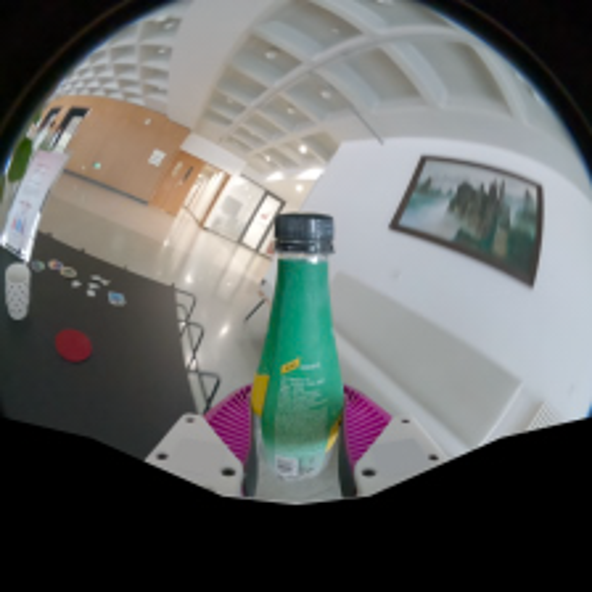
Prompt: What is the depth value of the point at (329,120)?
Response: 9.8 ft

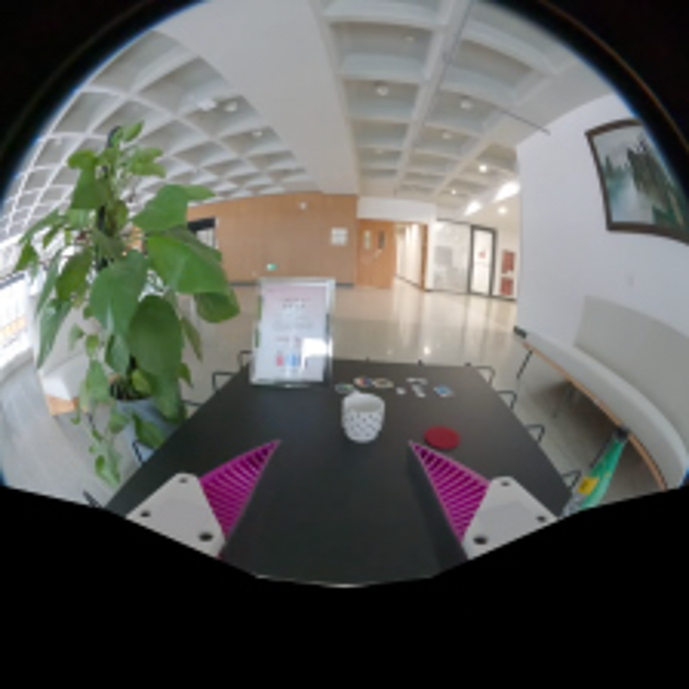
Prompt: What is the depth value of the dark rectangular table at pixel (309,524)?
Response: 1.1 ft

